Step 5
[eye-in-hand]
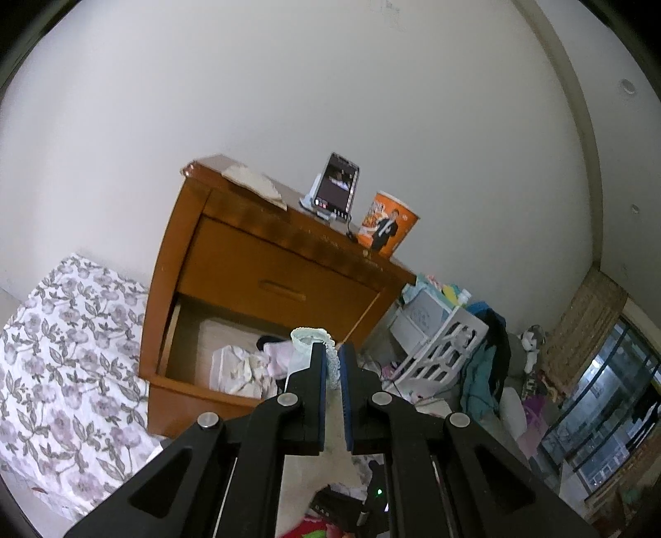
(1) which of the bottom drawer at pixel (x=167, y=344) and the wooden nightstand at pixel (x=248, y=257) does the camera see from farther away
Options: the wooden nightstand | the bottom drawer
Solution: the wooden nightstand
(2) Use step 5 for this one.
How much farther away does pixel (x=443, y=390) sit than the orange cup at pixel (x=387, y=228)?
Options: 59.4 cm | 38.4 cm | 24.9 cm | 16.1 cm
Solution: 59.4 cm
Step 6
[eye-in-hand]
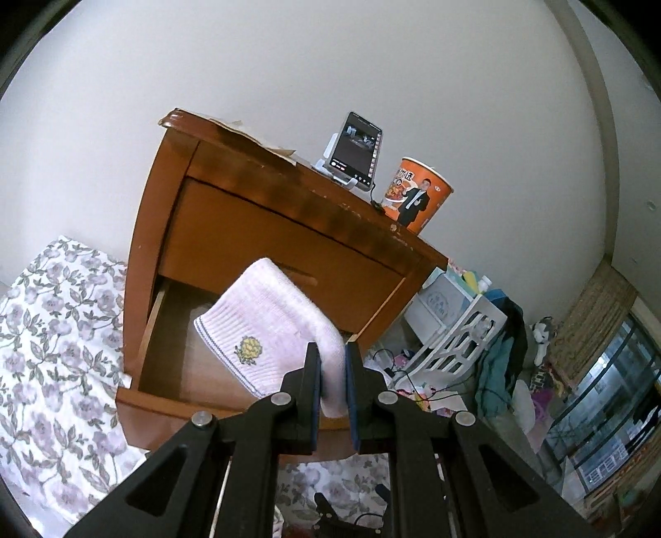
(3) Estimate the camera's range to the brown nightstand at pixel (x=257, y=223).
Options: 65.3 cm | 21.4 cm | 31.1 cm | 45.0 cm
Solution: 31.1 cm
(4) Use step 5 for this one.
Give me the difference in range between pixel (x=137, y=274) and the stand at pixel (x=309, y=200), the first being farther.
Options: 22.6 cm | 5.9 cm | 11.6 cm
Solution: 22.6 cm
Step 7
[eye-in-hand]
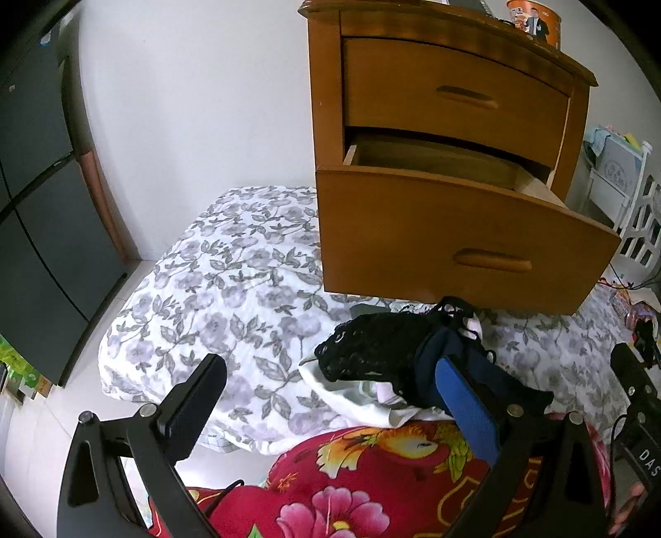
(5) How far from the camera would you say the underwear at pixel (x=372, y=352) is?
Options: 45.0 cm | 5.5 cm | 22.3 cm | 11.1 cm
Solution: 22.3 cm
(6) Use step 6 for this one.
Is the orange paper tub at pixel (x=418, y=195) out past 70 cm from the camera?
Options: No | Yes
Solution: No
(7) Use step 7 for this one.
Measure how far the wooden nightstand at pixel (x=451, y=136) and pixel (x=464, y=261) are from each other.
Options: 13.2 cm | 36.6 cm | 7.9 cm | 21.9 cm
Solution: 21.9 cm
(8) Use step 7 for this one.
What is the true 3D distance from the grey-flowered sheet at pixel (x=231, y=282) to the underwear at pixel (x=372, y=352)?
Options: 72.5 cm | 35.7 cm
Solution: 35.7 cm
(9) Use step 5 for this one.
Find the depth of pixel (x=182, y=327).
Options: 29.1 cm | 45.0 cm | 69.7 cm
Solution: 45.0 cm
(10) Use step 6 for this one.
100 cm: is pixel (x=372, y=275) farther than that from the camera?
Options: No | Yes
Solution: No
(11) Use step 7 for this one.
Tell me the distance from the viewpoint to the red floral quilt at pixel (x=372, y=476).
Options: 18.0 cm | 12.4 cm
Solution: 12.4 cm
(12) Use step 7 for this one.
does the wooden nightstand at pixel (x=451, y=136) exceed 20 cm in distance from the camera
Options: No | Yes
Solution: Yes
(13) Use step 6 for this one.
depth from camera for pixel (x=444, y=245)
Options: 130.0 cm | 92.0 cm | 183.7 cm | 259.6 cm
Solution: 92.0 cm
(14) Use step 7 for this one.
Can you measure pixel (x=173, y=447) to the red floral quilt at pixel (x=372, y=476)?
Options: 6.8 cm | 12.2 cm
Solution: 12.2 cm
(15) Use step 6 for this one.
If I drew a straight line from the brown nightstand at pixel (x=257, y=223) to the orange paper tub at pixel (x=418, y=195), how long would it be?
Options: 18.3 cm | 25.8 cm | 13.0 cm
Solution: 25.8 cm
